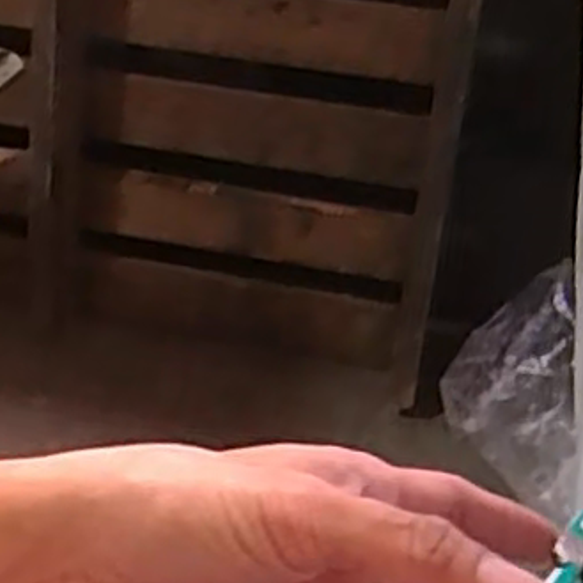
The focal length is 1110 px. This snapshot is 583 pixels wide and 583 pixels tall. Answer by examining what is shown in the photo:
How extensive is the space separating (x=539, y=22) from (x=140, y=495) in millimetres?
1206

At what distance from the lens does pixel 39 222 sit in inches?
58.15

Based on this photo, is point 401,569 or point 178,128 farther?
point 178,128

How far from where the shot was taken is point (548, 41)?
1381 millimetres

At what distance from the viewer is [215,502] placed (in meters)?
0.258

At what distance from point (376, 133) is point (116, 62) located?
0.334 meters

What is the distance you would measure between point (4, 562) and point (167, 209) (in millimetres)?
1193

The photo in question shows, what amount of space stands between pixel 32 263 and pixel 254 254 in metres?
0.306

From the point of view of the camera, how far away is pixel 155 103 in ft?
4.509

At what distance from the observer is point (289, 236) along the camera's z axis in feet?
4.711

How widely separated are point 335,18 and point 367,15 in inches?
1.49

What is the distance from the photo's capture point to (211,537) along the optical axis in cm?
25.9

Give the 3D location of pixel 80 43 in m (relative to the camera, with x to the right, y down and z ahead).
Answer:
(-0.260, -0.307, 1.350)

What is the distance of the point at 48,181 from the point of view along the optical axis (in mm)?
1444

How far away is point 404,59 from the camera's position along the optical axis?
4.299 feet

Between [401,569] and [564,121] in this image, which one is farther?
[564,121]

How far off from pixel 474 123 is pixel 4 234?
65.0 cm

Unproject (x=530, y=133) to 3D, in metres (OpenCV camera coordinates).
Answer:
(0.311, -0.206, 1.444)

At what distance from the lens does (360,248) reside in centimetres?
142.1

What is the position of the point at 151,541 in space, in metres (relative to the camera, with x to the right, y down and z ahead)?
(-0.033, 0.058, 0.262)
